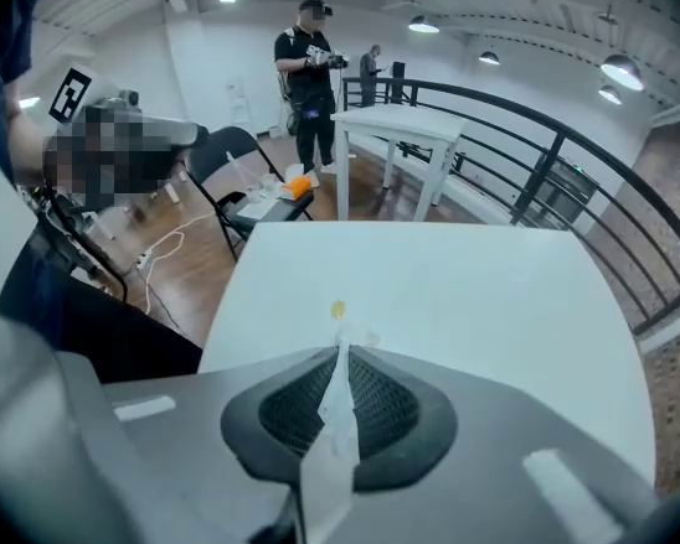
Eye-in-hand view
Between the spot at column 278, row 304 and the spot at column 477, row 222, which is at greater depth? the spot at column 477, row 222
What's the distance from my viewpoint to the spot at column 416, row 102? 51.3in
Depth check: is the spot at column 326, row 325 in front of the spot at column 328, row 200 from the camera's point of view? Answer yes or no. yes
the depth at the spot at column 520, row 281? 6.6in
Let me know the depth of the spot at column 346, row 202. 43.6in
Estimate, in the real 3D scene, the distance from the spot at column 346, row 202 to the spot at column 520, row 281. 41.5in
